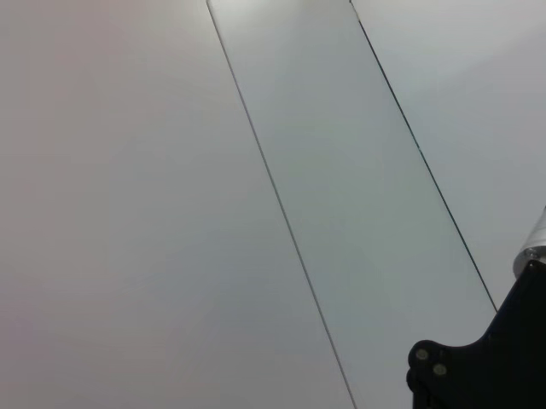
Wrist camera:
Seen from the camera, the surface at (225, 269) lies at a depth of 47.1 cm.
The range from the camera to the surface at (512, 19) is 78.6 cm.
The distance between the lens and the surface at (367, 25) is 94.5 cm.
In camera coordinates, the surface at (53, 238) has a depth of 37.5 cm.
The estimated depth of the surface at (310, 132) from the camera is 67.3 cm.
Given the surface at (161, 274) and the surface at (222, 112), the farther one from the lens is the surface at (222, 112).
Taking depth into account, the surface at (310, 132) and the surface at (512, 19) are 37.9 cm apart.
